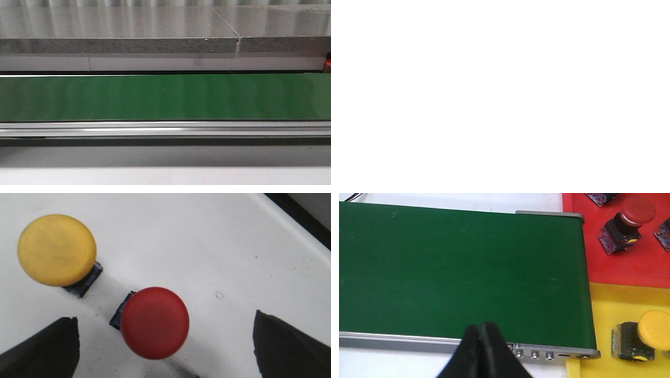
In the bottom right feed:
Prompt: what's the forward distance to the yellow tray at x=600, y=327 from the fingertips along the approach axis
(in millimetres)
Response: About 200 millimetres along the axis.

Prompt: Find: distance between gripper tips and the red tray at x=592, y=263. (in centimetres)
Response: I estimate 30.4 centimetres.

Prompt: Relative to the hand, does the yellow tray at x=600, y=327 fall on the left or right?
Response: right

